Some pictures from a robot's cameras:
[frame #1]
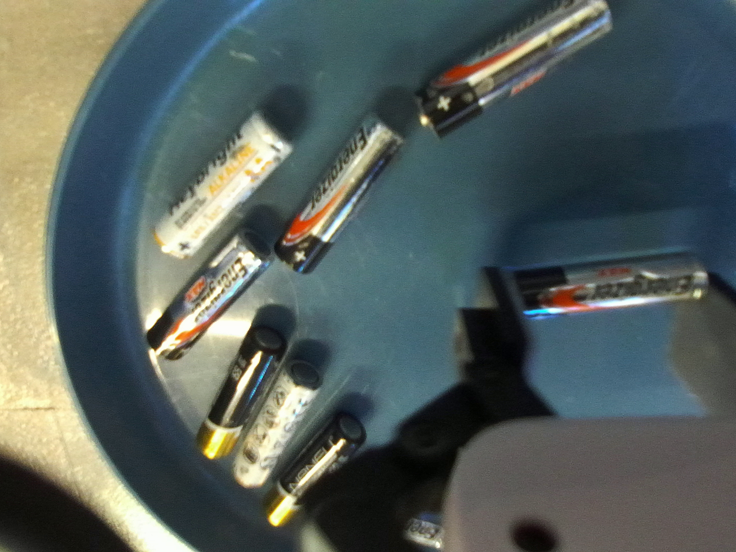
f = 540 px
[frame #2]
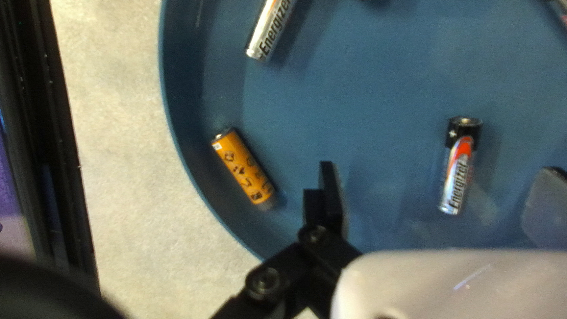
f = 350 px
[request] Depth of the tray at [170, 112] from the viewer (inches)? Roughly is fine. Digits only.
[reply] 6
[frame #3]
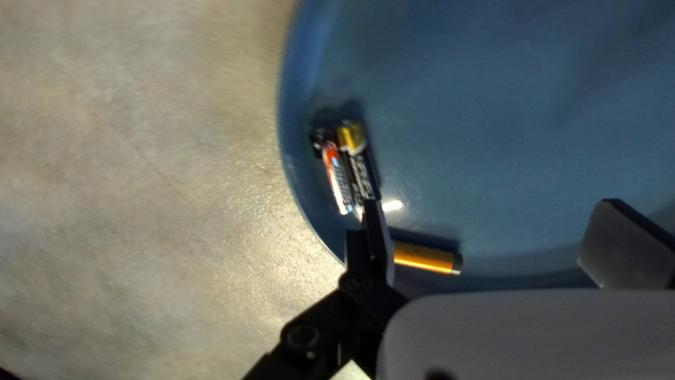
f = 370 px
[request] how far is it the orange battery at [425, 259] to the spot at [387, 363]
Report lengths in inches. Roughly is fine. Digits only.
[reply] 6
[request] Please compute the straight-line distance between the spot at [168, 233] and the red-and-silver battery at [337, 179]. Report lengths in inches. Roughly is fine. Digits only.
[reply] 5
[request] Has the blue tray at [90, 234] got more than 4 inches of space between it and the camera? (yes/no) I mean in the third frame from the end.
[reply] yes
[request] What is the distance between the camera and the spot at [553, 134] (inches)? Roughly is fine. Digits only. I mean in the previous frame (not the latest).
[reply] 7
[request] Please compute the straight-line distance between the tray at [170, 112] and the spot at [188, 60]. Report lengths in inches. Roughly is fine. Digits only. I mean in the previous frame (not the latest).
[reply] 1
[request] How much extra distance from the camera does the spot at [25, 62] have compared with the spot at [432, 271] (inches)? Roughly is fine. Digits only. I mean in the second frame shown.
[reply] 4
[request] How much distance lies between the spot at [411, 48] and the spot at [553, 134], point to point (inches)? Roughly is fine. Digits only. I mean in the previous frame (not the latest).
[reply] 3
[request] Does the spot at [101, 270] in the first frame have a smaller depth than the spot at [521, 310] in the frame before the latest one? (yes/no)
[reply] no
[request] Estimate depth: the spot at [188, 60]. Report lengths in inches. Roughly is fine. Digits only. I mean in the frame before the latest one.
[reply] 6
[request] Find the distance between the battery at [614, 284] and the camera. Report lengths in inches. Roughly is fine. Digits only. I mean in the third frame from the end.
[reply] 6
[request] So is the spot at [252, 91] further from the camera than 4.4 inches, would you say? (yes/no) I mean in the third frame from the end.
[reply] yes
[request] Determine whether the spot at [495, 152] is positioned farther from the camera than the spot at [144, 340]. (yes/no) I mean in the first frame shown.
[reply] no
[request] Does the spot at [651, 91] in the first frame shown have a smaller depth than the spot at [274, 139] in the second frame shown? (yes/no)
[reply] yes
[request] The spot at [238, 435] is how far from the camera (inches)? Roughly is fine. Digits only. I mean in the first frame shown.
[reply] 7
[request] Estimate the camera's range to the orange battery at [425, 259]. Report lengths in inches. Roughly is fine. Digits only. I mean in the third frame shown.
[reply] 9
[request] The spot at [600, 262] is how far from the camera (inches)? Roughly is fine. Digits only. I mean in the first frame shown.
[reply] 6
